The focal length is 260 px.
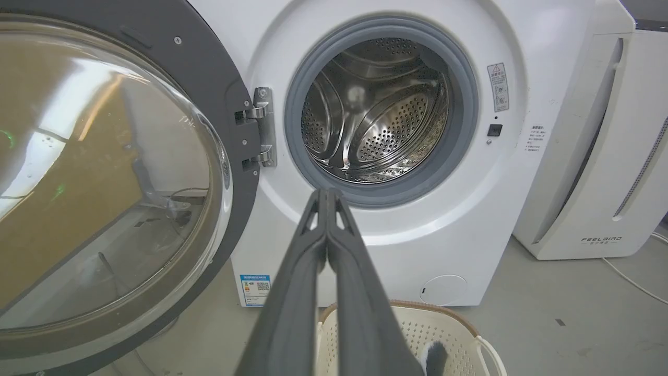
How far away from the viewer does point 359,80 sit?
770 millimetres

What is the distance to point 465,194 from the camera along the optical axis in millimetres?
510

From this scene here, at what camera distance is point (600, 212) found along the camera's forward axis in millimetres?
713

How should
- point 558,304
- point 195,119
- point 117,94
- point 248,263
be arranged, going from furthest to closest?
point 558,304, point 248,263, point 195,119, point 117,94

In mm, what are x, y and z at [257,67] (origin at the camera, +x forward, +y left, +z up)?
(404, 119, 182)

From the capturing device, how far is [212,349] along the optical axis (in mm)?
571

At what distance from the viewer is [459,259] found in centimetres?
56.7

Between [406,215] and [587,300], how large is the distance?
25.87 inches

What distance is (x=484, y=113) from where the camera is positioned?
438 mm

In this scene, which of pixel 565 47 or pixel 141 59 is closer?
pixel 141 59

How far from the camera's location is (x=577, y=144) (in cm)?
66.6

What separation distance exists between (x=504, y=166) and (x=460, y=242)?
0.597 feet

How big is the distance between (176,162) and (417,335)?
1.751ft

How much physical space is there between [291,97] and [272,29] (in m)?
0.10

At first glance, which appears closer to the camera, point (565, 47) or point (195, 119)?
point (195, 119)

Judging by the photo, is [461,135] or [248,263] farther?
[248,263]

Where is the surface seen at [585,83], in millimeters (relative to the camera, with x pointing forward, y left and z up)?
(629, -662, 257)

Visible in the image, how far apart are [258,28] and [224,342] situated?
0.66 metres

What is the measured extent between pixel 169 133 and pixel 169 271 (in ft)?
0.60

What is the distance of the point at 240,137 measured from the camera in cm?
38.0

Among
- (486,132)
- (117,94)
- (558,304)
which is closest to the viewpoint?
(117,94)

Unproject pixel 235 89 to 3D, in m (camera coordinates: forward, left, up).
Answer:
(0.352, 0.134, 0.127)

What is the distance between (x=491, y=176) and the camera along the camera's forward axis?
0.48 metres
